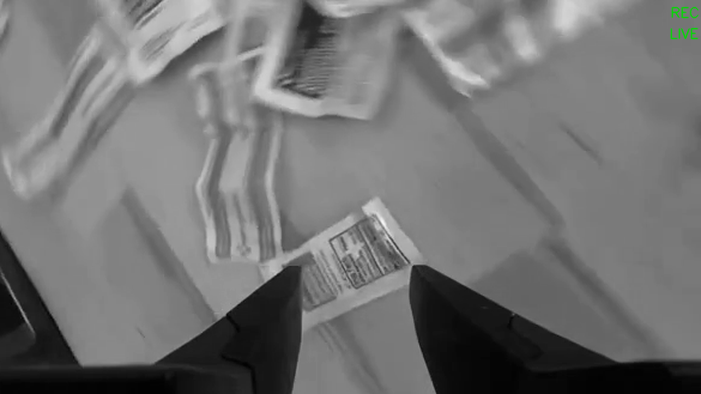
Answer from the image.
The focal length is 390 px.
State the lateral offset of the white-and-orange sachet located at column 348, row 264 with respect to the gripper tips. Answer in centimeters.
Left: 0.2 cm
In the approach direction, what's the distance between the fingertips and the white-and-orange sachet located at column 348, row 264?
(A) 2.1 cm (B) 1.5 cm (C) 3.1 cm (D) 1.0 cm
(C) 3.1 cm
